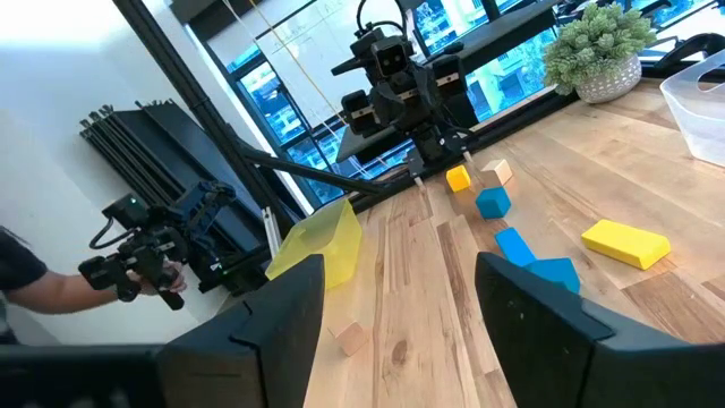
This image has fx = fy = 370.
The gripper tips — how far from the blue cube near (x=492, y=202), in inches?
The blue cube near (x=492, y=202) is 15.3 inches away.
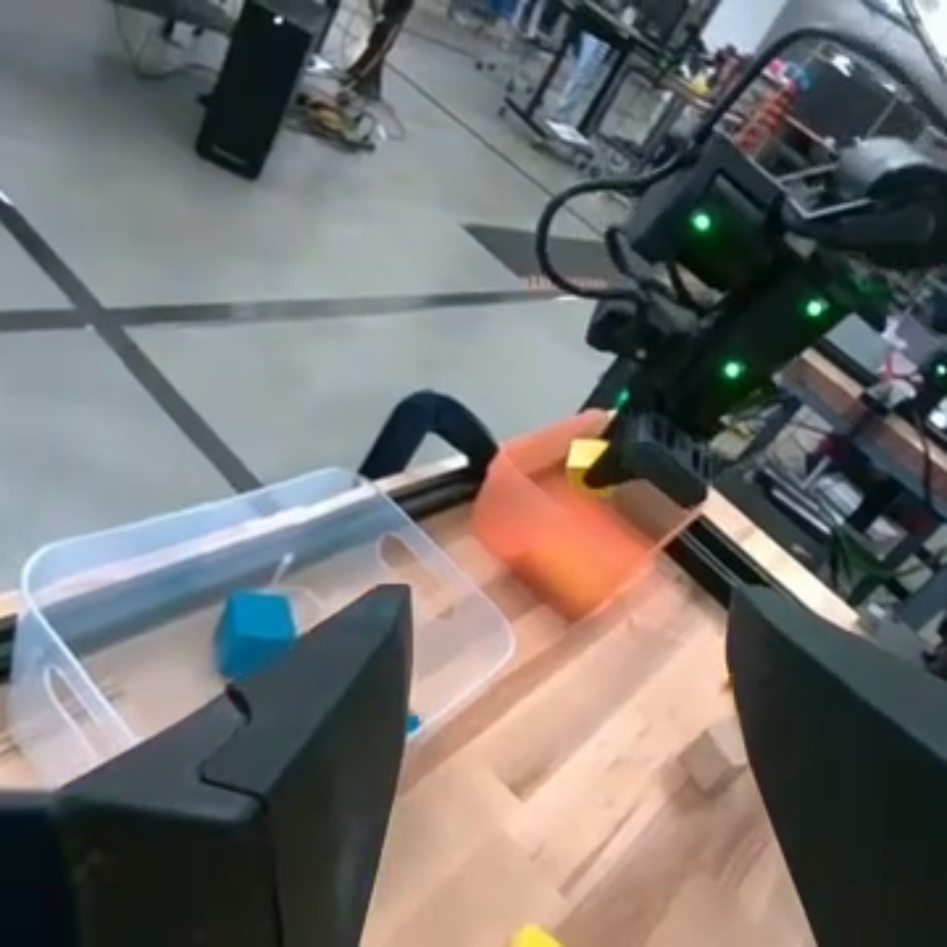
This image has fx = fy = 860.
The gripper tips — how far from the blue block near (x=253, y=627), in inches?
The blue block near (x=253, y=627) is 13.0 inches away.
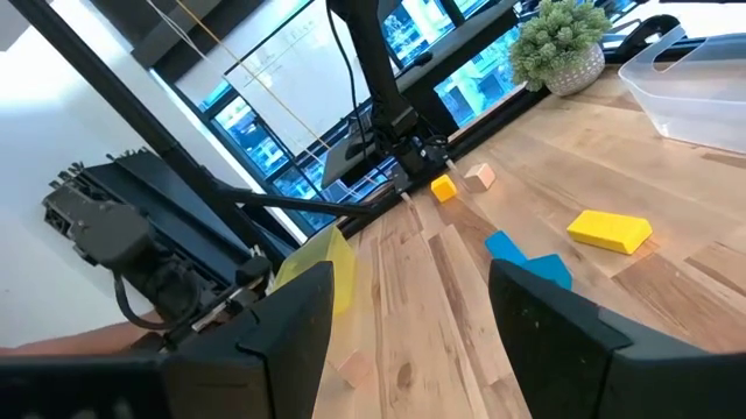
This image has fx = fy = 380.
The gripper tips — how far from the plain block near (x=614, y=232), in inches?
The plain block near (x=614, y=232) is 10.8 inches away.
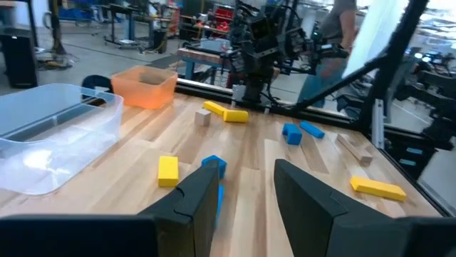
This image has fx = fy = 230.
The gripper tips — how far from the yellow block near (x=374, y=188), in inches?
The yellow block near (x=374, y=188) is 16.1 inches away.
